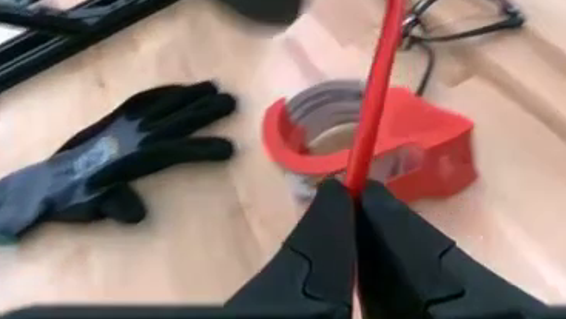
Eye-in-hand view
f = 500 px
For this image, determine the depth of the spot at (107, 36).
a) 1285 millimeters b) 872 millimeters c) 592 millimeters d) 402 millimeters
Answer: c)
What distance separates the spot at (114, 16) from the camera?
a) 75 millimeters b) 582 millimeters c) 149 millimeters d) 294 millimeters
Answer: b)
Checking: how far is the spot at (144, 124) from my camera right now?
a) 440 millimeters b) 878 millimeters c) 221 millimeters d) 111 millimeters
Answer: a)
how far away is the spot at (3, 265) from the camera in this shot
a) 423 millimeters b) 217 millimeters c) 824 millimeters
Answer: a)
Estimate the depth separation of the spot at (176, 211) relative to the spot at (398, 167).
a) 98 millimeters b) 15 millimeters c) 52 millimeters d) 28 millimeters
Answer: a)
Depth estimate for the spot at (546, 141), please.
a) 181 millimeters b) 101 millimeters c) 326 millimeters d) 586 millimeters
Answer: c)
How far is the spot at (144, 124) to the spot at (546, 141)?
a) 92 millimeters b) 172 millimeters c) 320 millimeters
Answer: c)
